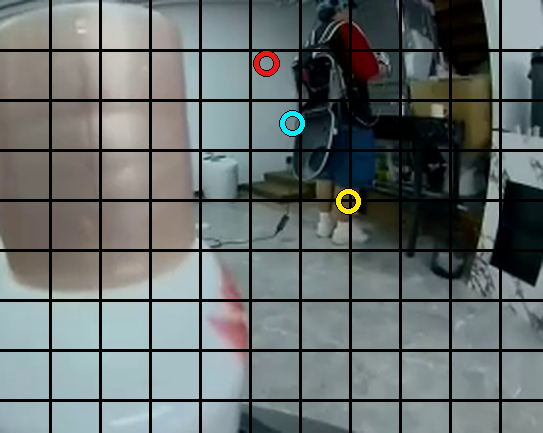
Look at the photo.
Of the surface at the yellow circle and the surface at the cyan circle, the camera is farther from the surface at the cyan circle.
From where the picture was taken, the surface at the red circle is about 392 cm away.
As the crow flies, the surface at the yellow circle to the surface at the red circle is 267 cm.
